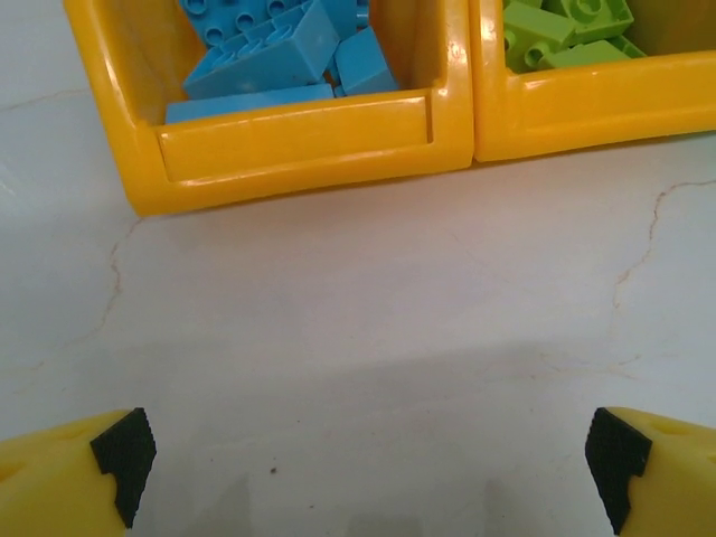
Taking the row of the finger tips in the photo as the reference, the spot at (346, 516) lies below it.
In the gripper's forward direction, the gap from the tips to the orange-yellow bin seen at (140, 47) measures 4.0 inches.
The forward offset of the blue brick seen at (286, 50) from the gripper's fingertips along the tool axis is 4.7 inches.
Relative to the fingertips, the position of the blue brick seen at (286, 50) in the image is higher.
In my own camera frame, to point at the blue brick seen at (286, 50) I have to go up.
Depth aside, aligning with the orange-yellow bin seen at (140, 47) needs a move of 3.1 inches to the left and 3.0 inches up.
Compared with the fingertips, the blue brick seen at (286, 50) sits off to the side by 1.2 inches to the left.
